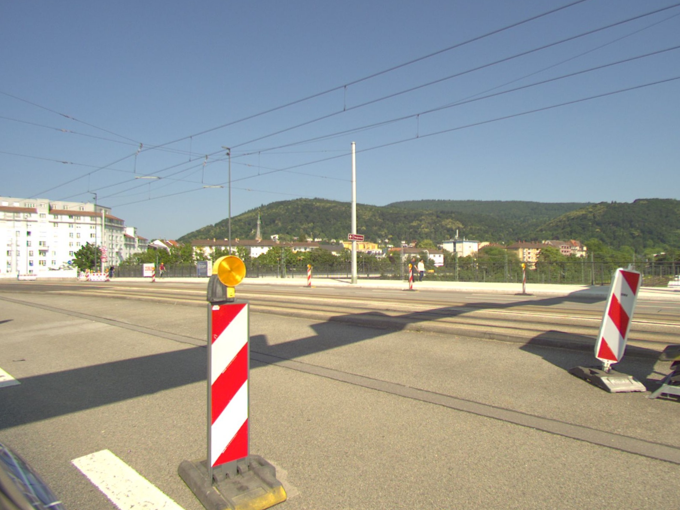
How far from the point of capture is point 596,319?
8.48 m

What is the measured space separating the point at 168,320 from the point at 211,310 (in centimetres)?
172

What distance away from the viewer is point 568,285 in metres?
24.5

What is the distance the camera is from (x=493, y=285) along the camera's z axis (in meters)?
25.7

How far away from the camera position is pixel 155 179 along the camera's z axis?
20.3 m

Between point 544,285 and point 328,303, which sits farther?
point 544,285

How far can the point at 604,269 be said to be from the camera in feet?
76.1

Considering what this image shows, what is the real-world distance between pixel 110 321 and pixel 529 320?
10076mm

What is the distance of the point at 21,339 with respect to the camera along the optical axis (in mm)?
8764

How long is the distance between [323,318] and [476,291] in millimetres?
15499

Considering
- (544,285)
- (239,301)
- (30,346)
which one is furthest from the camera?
(544,285)

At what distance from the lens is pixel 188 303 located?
13.9m

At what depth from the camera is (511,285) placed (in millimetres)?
26110

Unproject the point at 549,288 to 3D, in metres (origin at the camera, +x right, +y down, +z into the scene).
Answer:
(11.29, 1.76, 22.68)

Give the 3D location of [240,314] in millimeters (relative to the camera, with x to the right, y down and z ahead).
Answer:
(-2559, 1500, 11246)

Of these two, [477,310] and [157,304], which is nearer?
[477,310]

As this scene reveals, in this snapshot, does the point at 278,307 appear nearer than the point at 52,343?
No

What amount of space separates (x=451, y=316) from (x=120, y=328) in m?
7.48

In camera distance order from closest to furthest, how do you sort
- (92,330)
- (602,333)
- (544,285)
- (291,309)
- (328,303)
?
1. (602,333)
2. (92,330)
3. (291,309)
4. (328,303)
5. (544,285)

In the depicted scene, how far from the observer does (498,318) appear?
9056 millimetres

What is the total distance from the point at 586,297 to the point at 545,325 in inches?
513

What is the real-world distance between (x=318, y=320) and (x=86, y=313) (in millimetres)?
7840

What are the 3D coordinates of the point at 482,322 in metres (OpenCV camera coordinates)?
(2.84, 1.30, 8.39)
